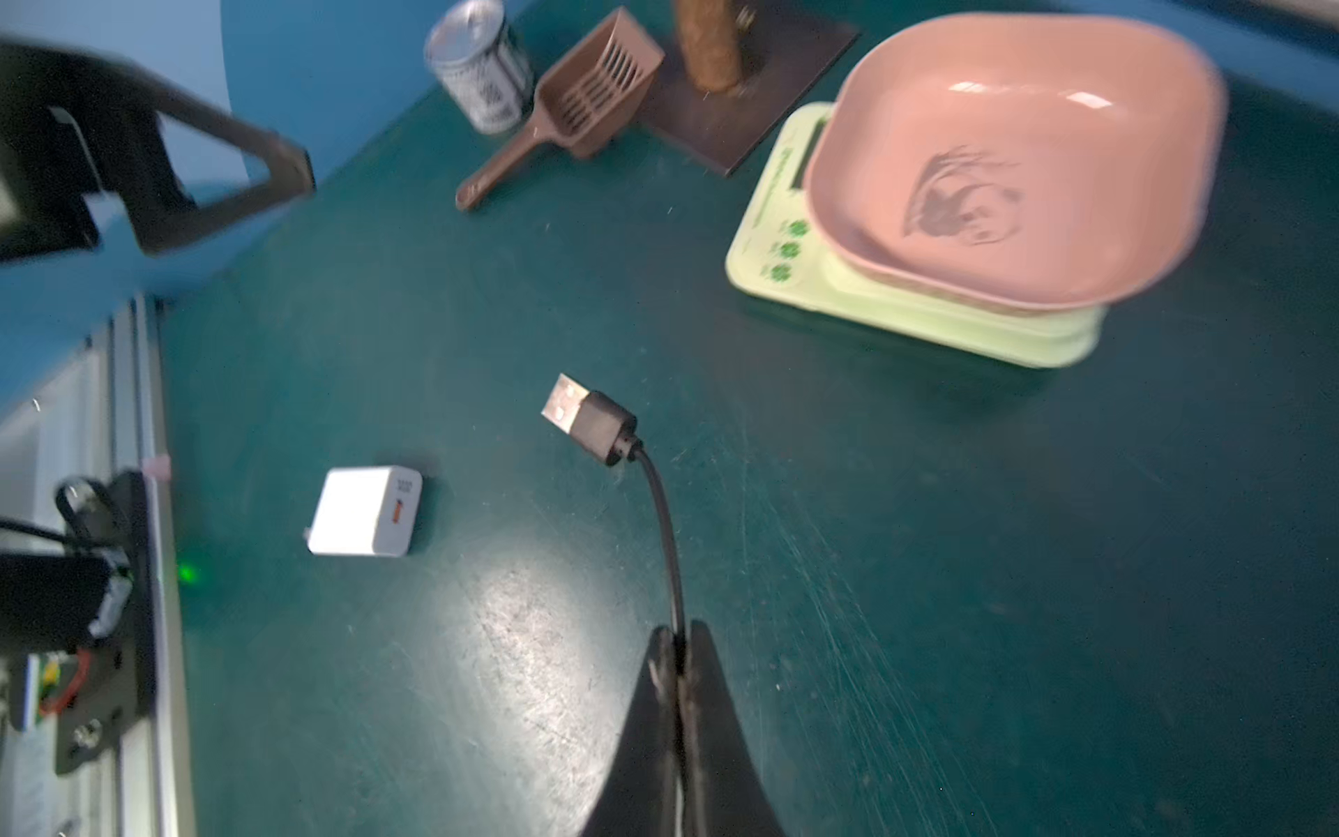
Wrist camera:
Query: Let me know whether the white charger exceeds 6 inches in width.
1. Yes 2. No
Result: 2.
Query: Is the pink dish or the white charger the nearer one?
1. the white charger 2. the pink dish
Result: 2.
Query: Estimate depth: the electronic scale.
1. 6 inches 2. 11 inches
Result: 2.
Query: how far away is the pink dish at x=1015, y=159 from the electronic scale at x=761, y=247
1. 3 inches 2. 5 inches
Result: 2.
